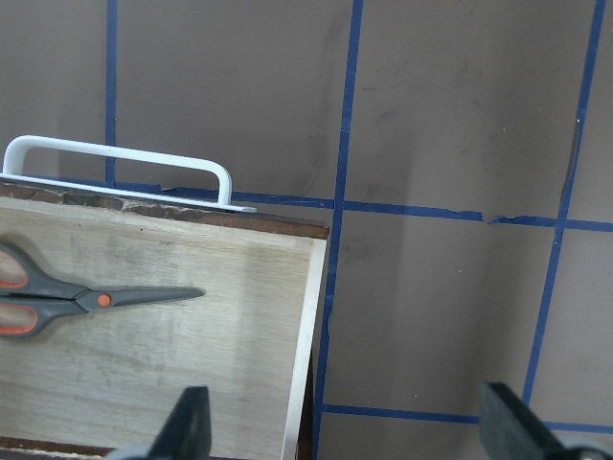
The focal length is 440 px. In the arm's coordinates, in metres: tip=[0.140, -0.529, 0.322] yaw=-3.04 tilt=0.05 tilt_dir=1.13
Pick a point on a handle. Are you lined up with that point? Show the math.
Handle: pixel (20, 144)
Going straight down, the gripper lands at: (327, 244)
Error right in the image ≈ -0.223 m
Error up in the image ≈ 0.103 m
Image right, in the arm's axes = (cos(yaw), sin(yaw)) = (cos(-3.04), sin(-3.04)) = (-0.995, -0.101)
Image up, in the arm's axes = (-sin(yaw), cos(yaw)) = (0.101, -0.995)
Move = error right × image right + error up × image up = -0.223 × (-0.995, -0.101) + 0.103 × (0.101, -0.995) = (0.232, -0.080) m
Target = tip + move = (0.140, -0.529) + (0.232, -0.080) = (0.372, -0.609) m
Distance to move = √(0.232² + (-0.080)²) = 0.245 m
Lined up (within 0.02 m)? 0.245 ≥ 0.02, so no
